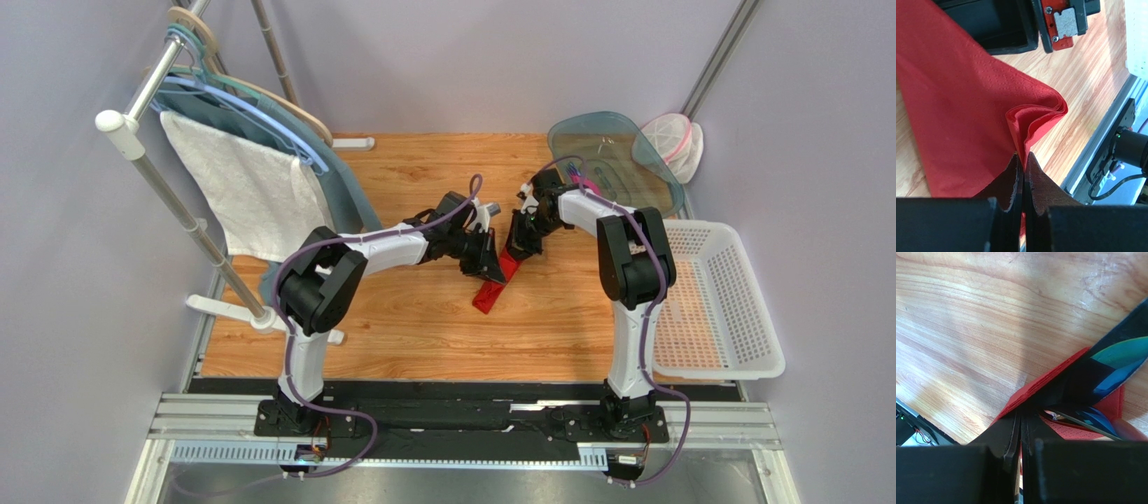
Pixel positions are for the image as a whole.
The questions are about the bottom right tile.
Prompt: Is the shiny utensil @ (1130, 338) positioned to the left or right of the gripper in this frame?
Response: right

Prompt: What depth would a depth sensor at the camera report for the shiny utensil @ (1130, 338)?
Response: 8.0 cm

